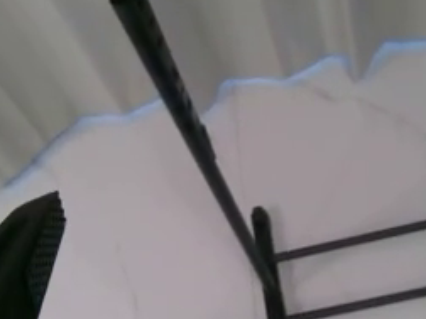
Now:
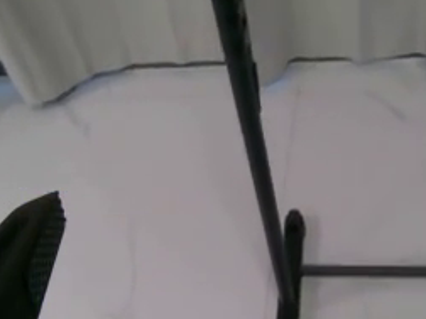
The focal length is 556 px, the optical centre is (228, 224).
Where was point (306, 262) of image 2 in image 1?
[278, 250]
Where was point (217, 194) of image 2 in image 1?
[186, 206]
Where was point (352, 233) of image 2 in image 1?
[310, 215]
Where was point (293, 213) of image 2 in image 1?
[257, 210]
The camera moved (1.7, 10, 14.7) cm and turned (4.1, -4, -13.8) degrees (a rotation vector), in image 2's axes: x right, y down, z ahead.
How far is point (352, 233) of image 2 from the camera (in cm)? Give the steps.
Same point in image 1: (310, 215)
Lens distortion: small
Without the rotation = (310, 215) rotated by (-4.1, 4, 13.8) degrees = (345, 279)
Disparity in y = 279 - 233 = 46 px
Pixels from centre = 279 - 224 = 55 px
Depth = (focal length * move down - pixels from centre * move ahead) / disparity = (556 * 10 - 55 * 14.7) / 46 = (5560 - 808.5) / 46 = 4751.5 / 46 = 103.3 cm
